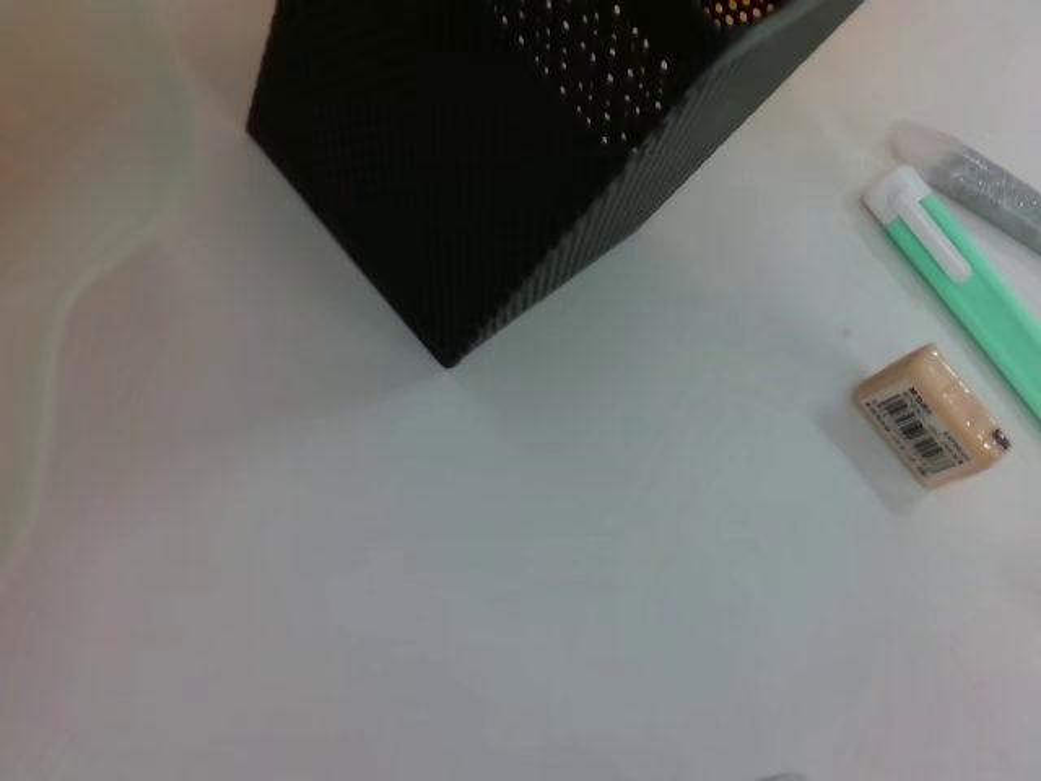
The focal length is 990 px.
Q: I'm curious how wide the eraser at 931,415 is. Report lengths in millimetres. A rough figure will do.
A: Approximately 33 mm.
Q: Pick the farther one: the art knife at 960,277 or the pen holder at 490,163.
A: The art knife.
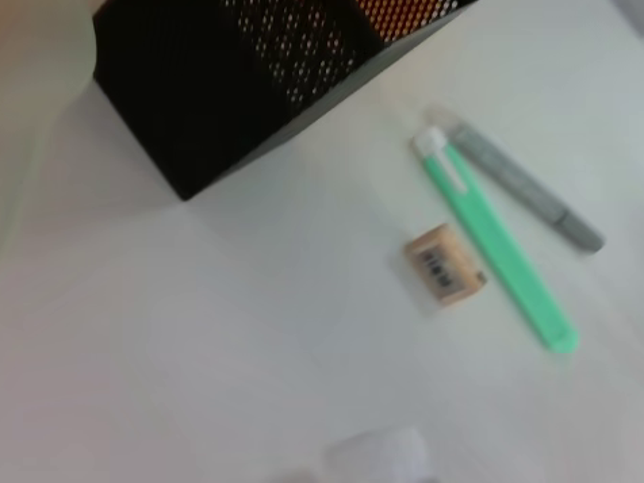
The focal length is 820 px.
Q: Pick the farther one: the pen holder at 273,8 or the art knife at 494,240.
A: The art knife.
